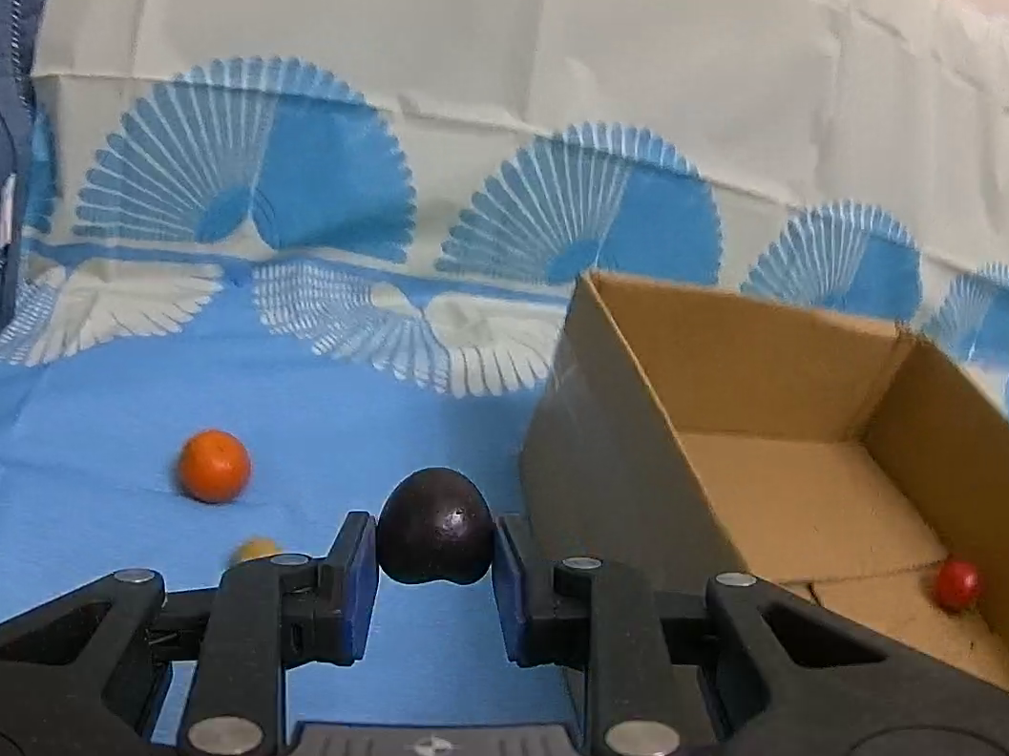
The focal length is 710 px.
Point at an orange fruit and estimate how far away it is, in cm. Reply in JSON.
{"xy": [211, 463], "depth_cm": 35.6}
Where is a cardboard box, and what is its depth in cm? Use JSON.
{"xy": [704, 433], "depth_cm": 46.0}
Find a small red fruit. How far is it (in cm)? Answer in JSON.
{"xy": [959, 584], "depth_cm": 33.3}
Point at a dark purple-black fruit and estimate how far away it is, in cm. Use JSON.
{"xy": [434, 532], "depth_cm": 13.9}
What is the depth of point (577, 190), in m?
0.586
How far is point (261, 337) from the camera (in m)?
0.502
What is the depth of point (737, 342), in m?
0.420
